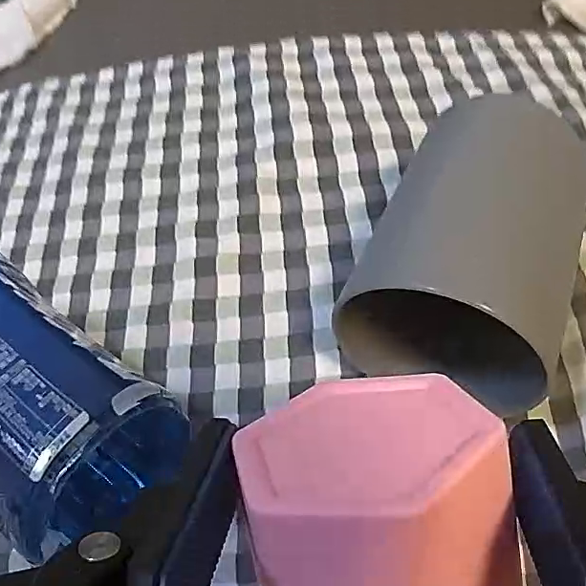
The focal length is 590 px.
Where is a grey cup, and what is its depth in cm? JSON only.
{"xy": [461, 281], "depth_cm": 15.5}
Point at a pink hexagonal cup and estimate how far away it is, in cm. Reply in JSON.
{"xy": [376, 488], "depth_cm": 9.1}
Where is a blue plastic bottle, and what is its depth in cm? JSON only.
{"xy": [31, 415], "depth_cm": 13.1}
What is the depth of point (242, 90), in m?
0.30
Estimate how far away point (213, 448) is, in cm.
10.0
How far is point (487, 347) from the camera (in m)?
0.21
